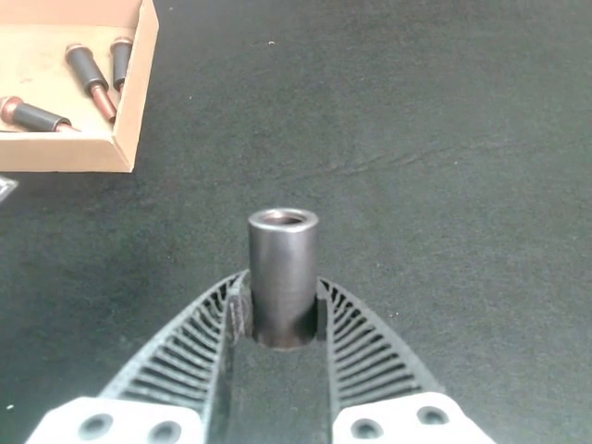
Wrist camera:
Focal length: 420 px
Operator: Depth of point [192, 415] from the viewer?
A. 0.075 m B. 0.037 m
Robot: A
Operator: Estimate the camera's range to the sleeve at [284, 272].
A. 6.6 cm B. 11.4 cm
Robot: B
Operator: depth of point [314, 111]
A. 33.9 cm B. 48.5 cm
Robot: A
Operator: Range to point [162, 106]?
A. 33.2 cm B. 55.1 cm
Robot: A
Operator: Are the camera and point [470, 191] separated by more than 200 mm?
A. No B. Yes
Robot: B
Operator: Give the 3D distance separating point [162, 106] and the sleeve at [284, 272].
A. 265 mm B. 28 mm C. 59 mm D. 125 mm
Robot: A
